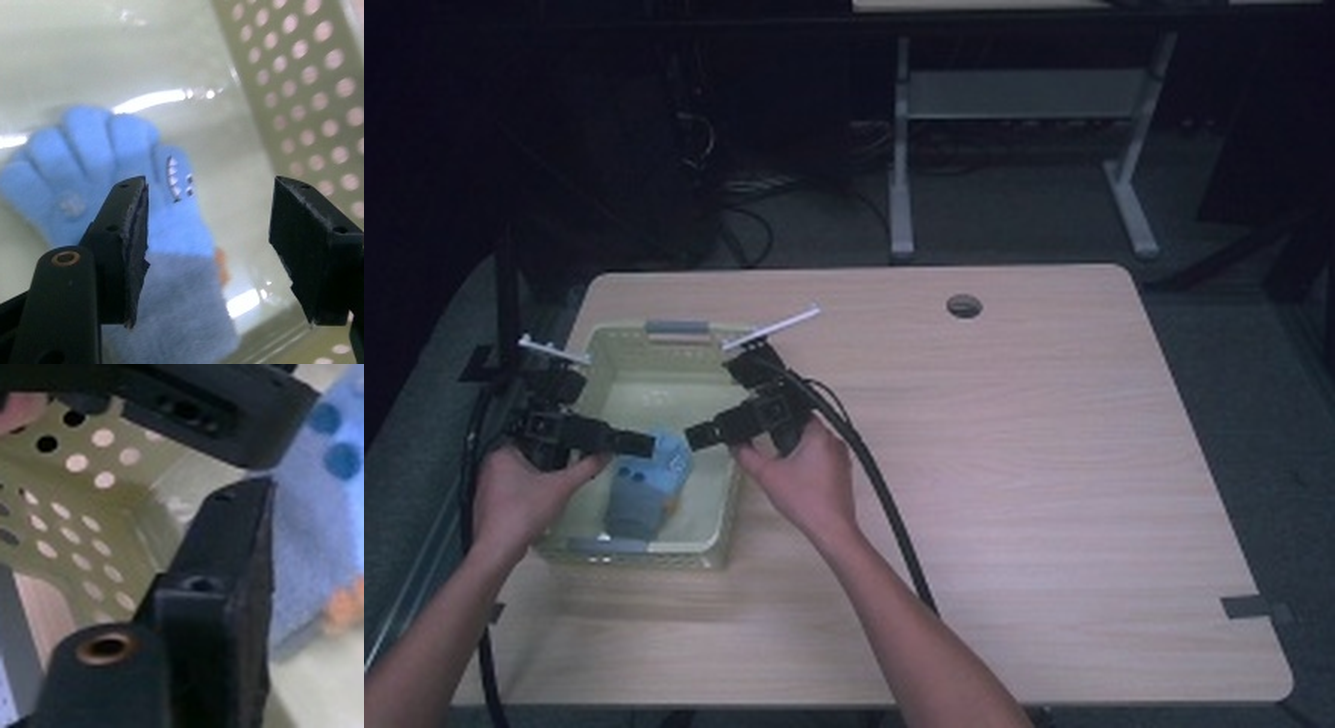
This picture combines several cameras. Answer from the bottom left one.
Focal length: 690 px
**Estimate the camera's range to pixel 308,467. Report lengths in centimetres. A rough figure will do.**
23 cm.

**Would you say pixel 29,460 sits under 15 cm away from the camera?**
No.

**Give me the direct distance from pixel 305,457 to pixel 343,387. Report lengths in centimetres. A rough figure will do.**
3 cm.

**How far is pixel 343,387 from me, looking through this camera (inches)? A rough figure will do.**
9 in.

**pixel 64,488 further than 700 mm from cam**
No.

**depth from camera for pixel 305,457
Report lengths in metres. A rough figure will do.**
0.23 m.

